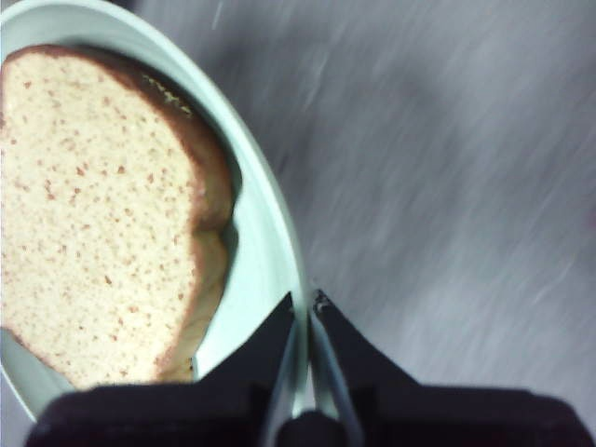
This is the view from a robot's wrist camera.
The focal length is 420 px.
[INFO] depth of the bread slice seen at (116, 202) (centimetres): 16.3
